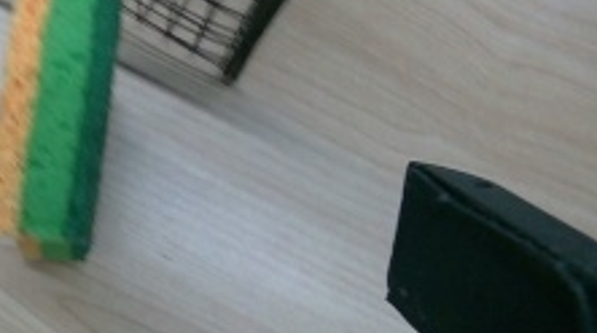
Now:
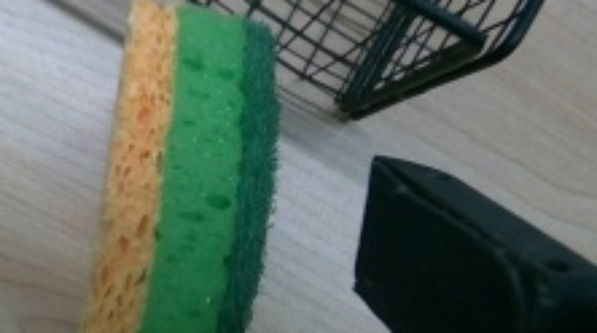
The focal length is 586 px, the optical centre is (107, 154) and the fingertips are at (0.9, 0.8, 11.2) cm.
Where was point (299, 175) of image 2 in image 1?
[197, 127]
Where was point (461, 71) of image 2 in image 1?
[270, 8]
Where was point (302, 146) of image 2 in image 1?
[198, 105]
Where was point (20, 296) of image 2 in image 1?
out of view
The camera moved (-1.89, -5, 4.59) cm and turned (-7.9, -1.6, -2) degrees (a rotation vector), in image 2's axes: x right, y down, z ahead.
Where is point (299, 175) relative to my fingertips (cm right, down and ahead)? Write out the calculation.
Same point in image 1: (197, 127)
Lens distortion: small
Corrected for the turn = (197, 127) rotated by (7.9, 1.6, 2) degrees = (218, 48)
Shift in y = 48 - 175 = -127 px
Pixels from centre = 48 - 154 = -106 px
Depth = (focal length * move down - pixels from centre * move ahead) / shift = (586 * (-5) - (-106) * 4.59) / (-127) = (-2930 - (-486.54)) / (-127) = -2443.46 / (-127) = 19.2 cm
Right of the camera = (x - centre x) * depth / focal length = (299 - 107) * 19.2 / 586 = 6.3 cm
Down from the camera = (y - centre y) * depth / focal length = (175 - 154) * 19.2 / 586 = 0.7 cm
Offset = (right, down, depth) - fingertips = (6.3, 0.7, 19.2) - (0.9, 0.8, 11.2) = (5.4, -0.1, 8.0) cm
Between the fingers? no
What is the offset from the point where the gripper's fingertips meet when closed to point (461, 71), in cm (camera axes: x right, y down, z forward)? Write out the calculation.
Same point in image 1: (270, 8)
Lens distortion: small
Corrected for the turn = (270, 8) rotated by (7.9, 1.6, 2) degrees = (302, -77)
Shift in x = 302 - 461 = -159 px
Pixels from centre = 302 - 107 = 195 px
Depth = (focal length * move right - pixels from centre * move ahead) / shift = (586 * (-1.89) - 195 * 4.59) / (-159) = (-1107.54 - 895.05) / (-159) = -2002.59 / (-159) = 12.6 cm
Right of the camera = (x - centre x) * depth / focal length = (461 - 107) * 12.6 / 586 = 7.6 cm
Down from the camera = (y - centre y) * depth / focal length = (71 - 154) * 12.6 / 586 = -1.8 cm
Offset = (right, down, depth) - fingertips = (7.6, -1.8, 12.6) - (0.9, 0.8, 11.2) = (6.7, -2.6, 1.4) cm
Between the fingers? no
